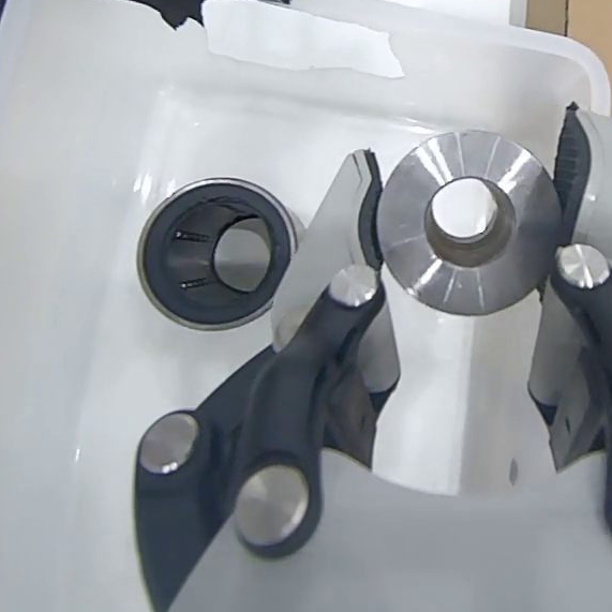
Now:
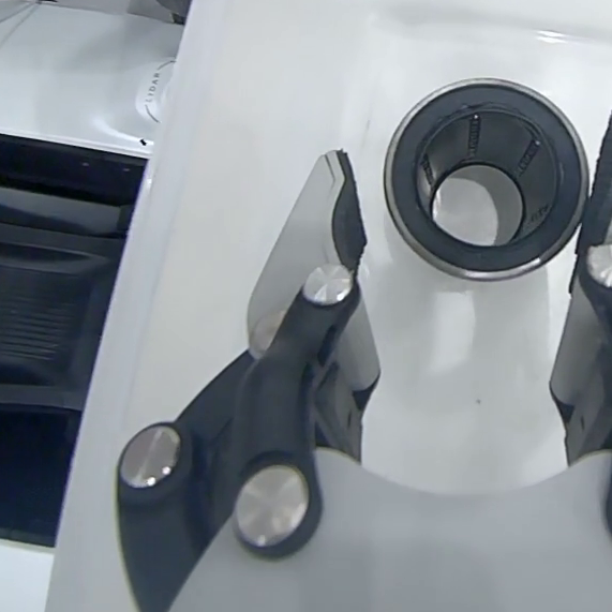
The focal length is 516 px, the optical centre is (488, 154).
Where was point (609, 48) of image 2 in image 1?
[371, 119]
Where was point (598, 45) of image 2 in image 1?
[362, 116]
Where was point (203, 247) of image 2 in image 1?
out of view
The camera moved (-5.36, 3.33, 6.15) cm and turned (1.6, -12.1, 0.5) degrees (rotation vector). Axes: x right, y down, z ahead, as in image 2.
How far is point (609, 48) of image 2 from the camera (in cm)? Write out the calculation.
In image 1: (371, 119)
Lens distortion: small
With the camera's turn undone = (371, 119) rotated by (-1.6, 12.1, -0.5) degrees = (482, 135)
Shift in x = 482 - 609 = -127 px
Pixels from centre = 482 - 488 = -6 px
Depth = (focal length · move right - pixels from centre · move ahead) / shift = (516 · (-5.36) - (-6) · 6.15) / (-127) = (-2765.76 - (-36.9)) / (-127) = -2728.86 / (-127) = 21.5 cm
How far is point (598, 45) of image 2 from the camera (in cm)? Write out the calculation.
In image 1: (362, 116)
Lens distortion: small
With the camera's turn undone = (362, 116) rotated by (-1.6, 12.1, -0.5) degrees = (473, 132)
Shift in x = 473 - 598 = -125 px
Pixels from centre = 473 - 488 = -15 px
Depth = (focal length · move right - pixels from centre · move ahead) / shift = (516 · (-5.36) - (-15) · 6.15) / (-125) = (-2765.76 - (-92.25)) / (-125) = -2673.51 / (-125) = 21.4 cm
